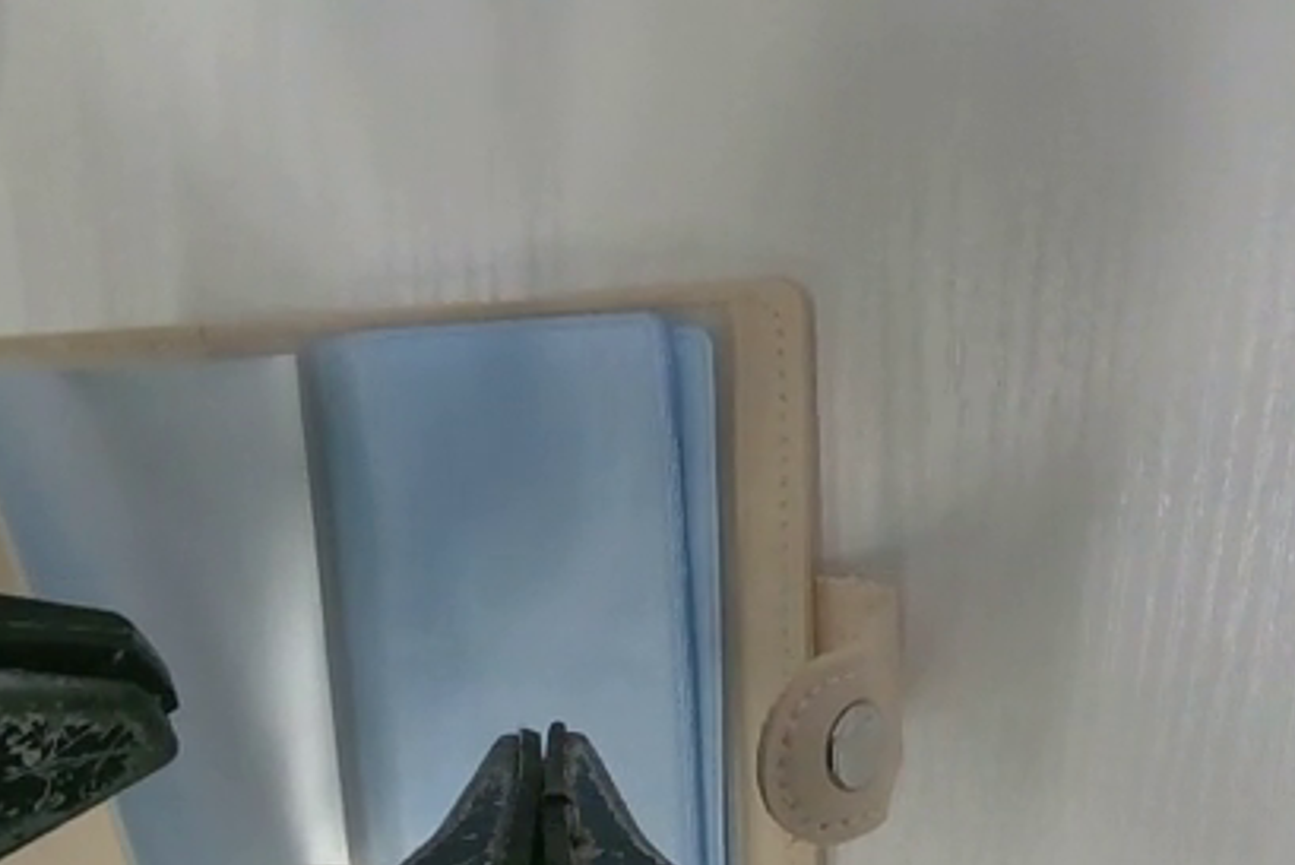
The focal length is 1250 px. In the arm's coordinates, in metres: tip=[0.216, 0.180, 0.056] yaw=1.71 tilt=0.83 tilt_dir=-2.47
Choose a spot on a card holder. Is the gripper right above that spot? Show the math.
Card holder: at (812, 644)
Spot straight below the gripper: (683, 683)
Error right in the picture: about 0.018 m
Error up in the picture: about 0.008 m
Picture right, in the arm's axes = (cos(yaw), sin(yaw)) = (cos(1.71), sin(1.71)) = (-0.139, 0.990)
Picture up, in the arm's axes = (-sin(yaw), cos(yaw)) = (-0.990, -0.139)
Move = error right * picture right + error up * picture up = 0.018 * (-0.139, 0.990) + 0.008 * (-0.990, -0.139) = (-0.010, 0.017) m
Goal = tip + move = (0.216, 0.180) + (-0.010, 0.017) = (0.206, 0.197) m
Length of the move = sqrt((-0.010)^2 + 0.017^2) = 0.01972 m
Lined up (within 0.02 m)? 0.01972 < 0.02, so yes
